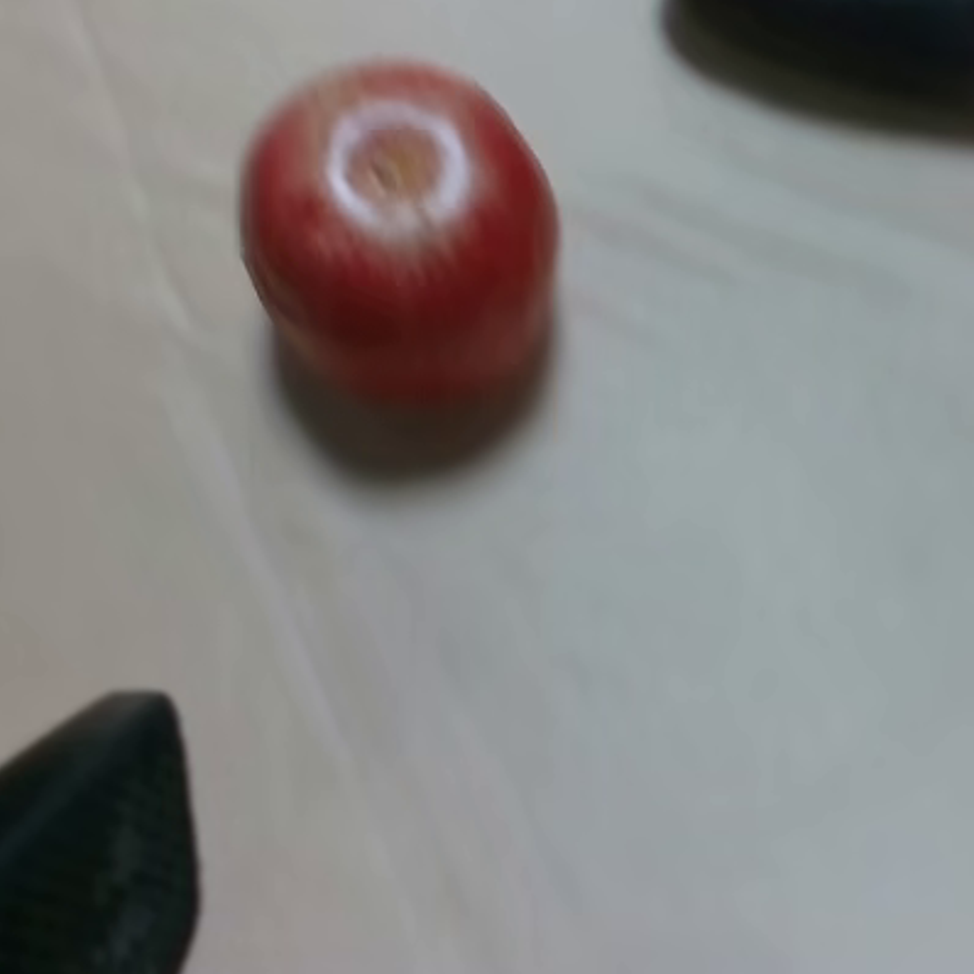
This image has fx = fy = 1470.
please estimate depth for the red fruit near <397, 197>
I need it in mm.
324 mm
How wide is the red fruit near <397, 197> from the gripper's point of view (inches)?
2.7 in
